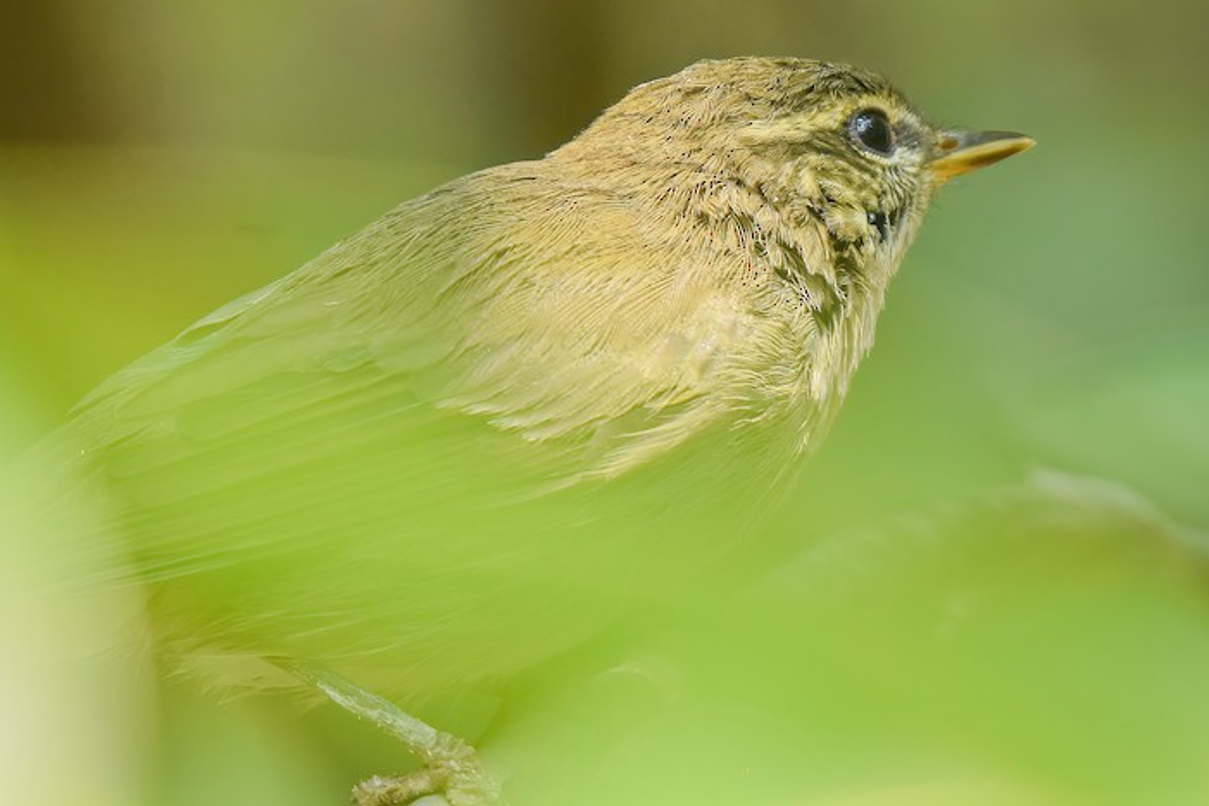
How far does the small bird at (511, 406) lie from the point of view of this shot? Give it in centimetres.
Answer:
26.2 centimetres
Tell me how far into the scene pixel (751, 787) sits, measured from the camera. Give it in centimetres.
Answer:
14.9 centimetres
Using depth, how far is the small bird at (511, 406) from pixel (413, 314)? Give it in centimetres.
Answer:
1.2 centimetres
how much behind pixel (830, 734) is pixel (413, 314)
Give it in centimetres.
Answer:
11.2 centimetres
